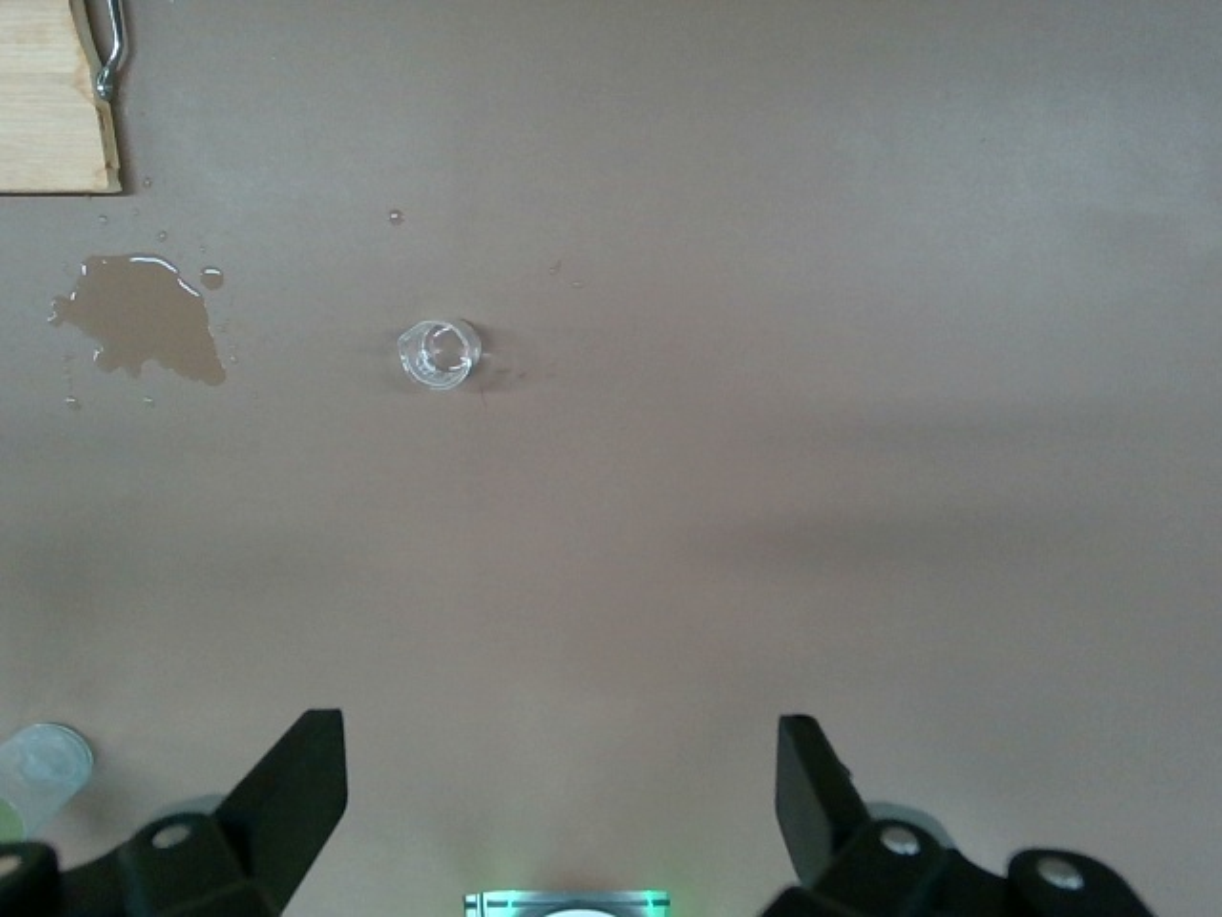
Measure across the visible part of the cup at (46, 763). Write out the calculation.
Real size ~ 8.1 cm
Edges: (46, 725), (46, 822)
Apparent size = 822 - 725 = 97 px
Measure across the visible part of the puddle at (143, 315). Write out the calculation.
Real size ~ 11.5 cm
Edges: (54, 305), (207, 323)
Apparent size = sqrt((207 - 54)**2 + (323 - 305)**2) = 154 px
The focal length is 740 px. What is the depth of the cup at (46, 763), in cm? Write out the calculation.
Depth = focal length * real size / apparent size = 740 * 8.1 / 97 = 61.8 cm
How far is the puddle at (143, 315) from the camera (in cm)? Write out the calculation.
Depth = focal length * real size / apparent size = 740 * 11.5 / 154 = 55.3 cm
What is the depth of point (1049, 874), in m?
0.096
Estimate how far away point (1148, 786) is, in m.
0.697
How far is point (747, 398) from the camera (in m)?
0.588
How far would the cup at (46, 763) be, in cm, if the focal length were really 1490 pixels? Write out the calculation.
Depth = focal length * real size / apparent size = 1490 * 8.1 / 97 = 124.4 cm
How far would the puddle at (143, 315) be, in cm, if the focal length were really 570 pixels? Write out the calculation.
Depth = focal length * real size / apparent size = 570 * 11.5 / 154 = 42.6 cm
